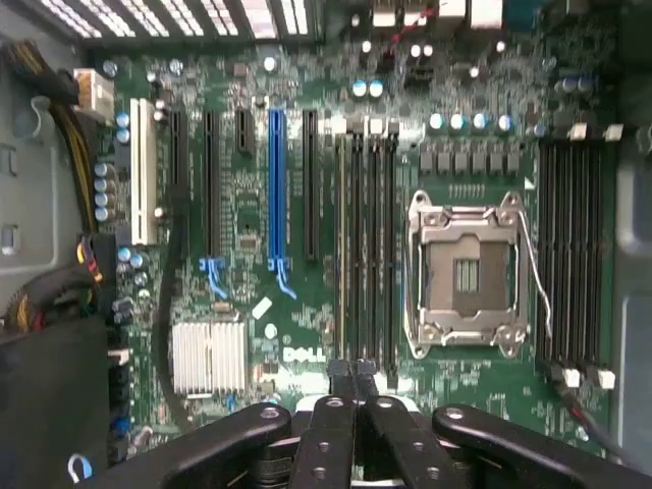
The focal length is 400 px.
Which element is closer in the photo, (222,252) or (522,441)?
(522,441)

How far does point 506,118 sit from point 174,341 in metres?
0.24

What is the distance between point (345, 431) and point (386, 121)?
20.0 cm

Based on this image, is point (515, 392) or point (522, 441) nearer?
point (522, 441)

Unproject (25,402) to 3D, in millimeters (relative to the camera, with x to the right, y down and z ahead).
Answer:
(-130, 67, 172)

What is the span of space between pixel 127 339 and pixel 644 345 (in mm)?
312

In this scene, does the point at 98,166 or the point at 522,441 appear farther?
the point at 98,166

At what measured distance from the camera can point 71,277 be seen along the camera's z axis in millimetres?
194

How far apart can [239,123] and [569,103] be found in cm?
20.4

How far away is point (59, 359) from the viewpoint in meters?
0.19

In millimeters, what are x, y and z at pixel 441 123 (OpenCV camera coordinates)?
(72, -77, 246)

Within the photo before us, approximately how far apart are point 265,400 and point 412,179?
0.17m

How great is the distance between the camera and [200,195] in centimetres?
25.3

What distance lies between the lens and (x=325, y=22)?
0.794 feet

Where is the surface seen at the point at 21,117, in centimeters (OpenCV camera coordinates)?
(-15.5, -6.8, 20.3)

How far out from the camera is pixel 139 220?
0.24 meters

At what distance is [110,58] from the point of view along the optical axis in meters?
0.25

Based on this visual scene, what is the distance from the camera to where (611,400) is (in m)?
0.25

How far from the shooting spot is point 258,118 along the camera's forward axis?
251mm

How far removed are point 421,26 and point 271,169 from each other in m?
0.12

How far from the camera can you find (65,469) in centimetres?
19.7
